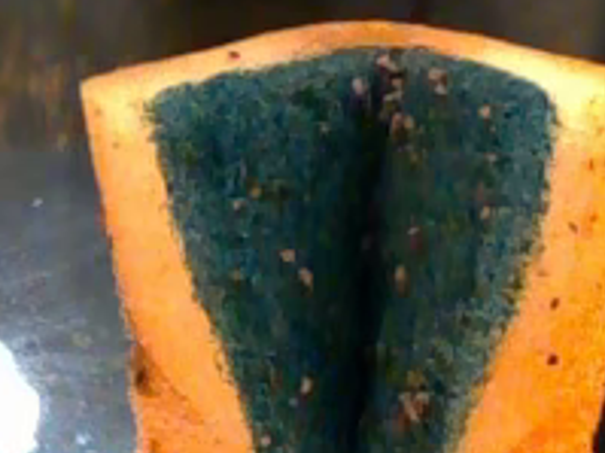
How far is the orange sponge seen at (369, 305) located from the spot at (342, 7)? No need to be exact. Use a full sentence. The straight-line distance between the orange sponge seen at (369, 305) and the spot at (342, 7) is 88 mm.
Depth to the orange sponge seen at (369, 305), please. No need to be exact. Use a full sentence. From where the picture was taken, the orange sponge seen at (369, 305) is about 85 mm away.
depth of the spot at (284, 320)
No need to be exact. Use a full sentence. The image puts the spot at (284, 320) at a depth of 84 mm.
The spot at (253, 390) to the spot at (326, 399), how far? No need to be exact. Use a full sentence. The vector from the spot at (253, 390) to the spot at (326, 399) has a length of 6 mm.
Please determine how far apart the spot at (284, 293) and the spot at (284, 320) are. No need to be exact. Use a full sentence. The spot at (284, 320) lies at a distance from the spot at (284, 293) of about 2 mm.
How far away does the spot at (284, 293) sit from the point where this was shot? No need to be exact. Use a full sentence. The spot at (284, 293) is at a depth of 84 mm.
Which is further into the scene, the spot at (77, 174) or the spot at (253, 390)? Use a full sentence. Ranking the spot at (77, 174) and the spot at (253, 390) by depth, the farther comes out as the spot at (77, 174).
